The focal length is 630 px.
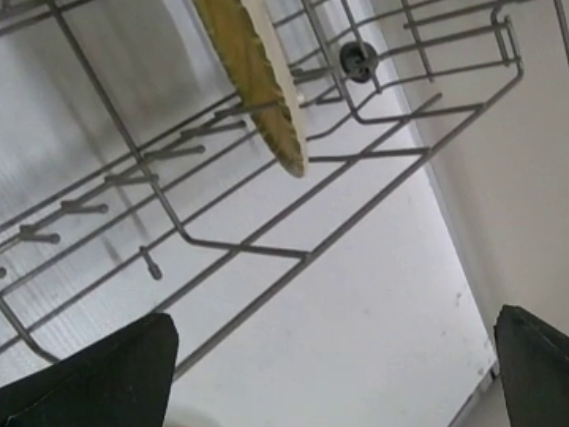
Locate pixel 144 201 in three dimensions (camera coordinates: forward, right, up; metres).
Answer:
(0.432, -0.092, 0.007)

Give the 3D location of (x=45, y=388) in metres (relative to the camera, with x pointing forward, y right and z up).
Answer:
(0.100, -0.037, -0.027)

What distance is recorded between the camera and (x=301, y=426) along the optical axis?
1.710 feet

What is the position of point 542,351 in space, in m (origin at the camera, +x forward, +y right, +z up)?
(0.106, 0.046, -0.025)

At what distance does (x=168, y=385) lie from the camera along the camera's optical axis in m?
0.15

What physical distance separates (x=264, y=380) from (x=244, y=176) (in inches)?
6.37

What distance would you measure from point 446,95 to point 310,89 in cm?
12.0

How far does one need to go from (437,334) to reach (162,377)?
1.740 ft

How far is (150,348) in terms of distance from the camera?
0.13 metres

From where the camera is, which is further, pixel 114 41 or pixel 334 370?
pixel 334 370

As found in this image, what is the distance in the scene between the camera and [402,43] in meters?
0.52

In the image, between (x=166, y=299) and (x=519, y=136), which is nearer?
(x=166, y=299)

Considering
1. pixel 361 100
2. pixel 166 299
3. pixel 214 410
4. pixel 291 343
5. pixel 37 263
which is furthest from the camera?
pixel 361 100

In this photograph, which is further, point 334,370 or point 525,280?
point 525,280

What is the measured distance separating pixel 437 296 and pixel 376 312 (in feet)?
0.29

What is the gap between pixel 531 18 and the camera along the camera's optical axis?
46.7 cm

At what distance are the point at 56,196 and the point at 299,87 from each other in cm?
21.2

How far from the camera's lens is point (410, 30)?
50.8 cm

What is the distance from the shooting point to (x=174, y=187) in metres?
0.45

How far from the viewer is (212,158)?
1.519ft

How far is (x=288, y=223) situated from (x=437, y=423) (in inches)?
11.51

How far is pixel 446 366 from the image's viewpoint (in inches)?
25.23

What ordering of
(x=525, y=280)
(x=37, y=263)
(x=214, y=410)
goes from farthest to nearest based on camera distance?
(x=525, y=280), (x=214, y=410), (x=37, y=263)
